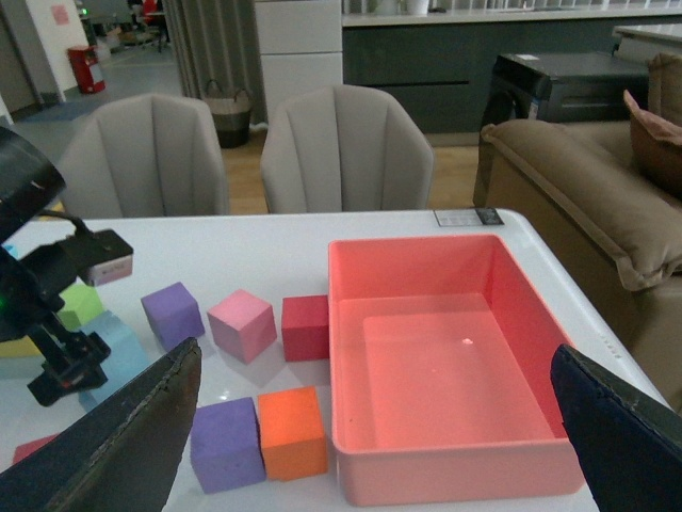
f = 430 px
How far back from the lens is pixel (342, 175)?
1.26 m

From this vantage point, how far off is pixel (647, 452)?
0.07 m

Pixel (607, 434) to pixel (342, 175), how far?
1.21 m

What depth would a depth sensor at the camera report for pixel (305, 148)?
1.19 m

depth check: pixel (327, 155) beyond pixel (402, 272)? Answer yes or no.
yes

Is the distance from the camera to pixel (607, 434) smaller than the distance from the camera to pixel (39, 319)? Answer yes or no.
yes

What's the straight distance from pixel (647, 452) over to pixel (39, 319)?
0.39 m

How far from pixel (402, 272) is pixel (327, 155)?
0.69 m

